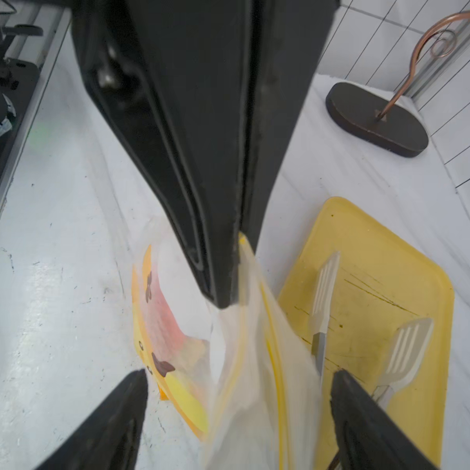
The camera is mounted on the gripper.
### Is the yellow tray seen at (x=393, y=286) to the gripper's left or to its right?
right

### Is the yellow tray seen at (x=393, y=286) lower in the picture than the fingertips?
no

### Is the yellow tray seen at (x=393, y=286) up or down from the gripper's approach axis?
down

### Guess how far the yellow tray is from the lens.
36.4 cm

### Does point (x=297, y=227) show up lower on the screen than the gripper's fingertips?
no

